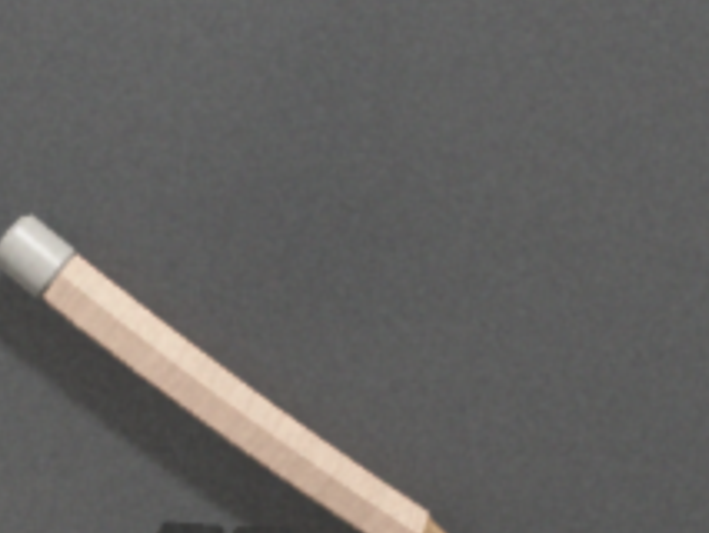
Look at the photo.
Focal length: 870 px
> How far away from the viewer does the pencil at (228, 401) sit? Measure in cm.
Roughly 14.6 cm from the viewpoint.
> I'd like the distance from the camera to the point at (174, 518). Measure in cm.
Maybe 16.2 cm.
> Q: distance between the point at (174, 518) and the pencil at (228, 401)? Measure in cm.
Just about 3.4 cm.
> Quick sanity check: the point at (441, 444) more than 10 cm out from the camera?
yes
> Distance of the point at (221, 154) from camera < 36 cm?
yes
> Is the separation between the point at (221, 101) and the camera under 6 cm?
no
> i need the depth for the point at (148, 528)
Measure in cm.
Roughly 16.3 cm from the viewpoint.
